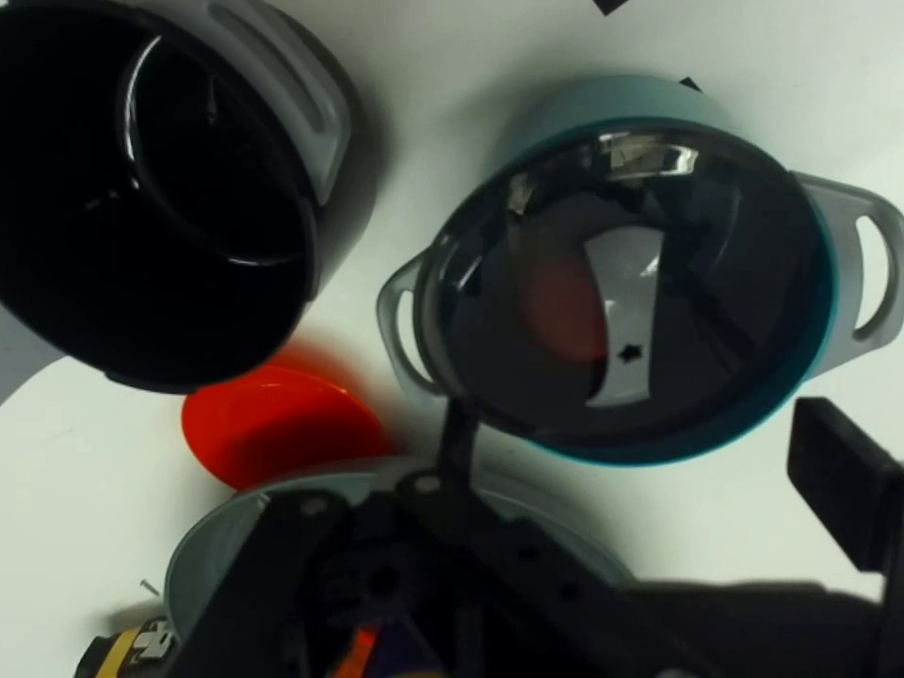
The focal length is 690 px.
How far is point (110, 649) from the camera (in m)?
0.41
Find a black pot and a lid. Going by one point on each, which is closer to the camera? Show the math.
Black pot: pixel (144, 152), depth ≈ 26.4 cm
Lid: pixel (625, 295), depth ≈ 18.5 cm
Compare the depths: 18.5 < 26.4
Closer: lid
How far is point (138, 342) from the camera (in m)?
0.23
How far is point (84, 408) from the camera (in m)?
0.34
